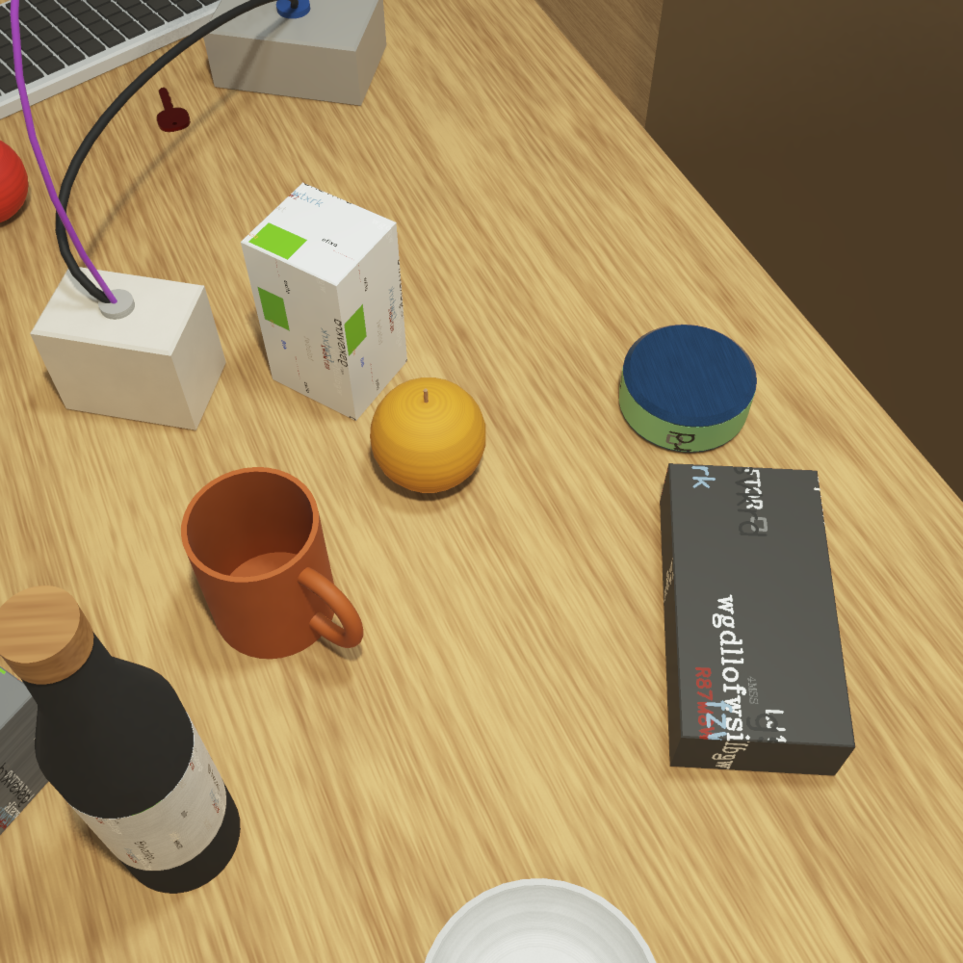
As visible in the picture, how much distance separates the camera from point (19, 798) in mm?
574

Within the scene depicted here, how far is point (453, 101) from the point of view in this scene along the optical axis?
920 mm

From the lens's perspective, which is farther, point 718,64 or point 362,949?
point 718,64

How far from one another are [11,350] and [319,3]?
0.38 m

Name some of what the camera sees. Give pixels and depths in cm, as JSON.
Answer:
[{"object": "bottle", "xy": [119, 746], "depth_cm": 43.4}]

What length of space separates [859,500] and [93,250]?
564mm

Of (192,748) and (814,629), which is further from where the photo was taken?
(814,629)

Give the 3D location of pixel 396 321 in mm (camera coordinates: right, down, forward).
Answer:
(-55, -103, 716)

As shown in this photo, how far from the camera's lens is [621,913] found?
52.8 centimetres

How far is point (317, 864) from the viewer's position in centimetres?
56.6

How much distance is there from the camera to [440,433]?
2.127 ft

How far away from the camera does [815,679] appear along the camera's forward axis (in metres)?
0.58

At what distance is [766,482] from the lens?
2.136 ft

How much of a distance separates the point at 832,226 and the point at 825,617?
795mm

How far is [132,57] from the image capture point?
947mm

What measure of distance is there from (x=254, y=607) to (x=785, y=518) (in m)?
0.30

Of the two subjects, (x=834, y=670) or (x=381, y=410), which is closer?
(x=834, y=670)

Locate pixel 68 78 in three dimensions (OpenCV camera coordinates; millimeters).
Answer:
(-340, -332, 921)
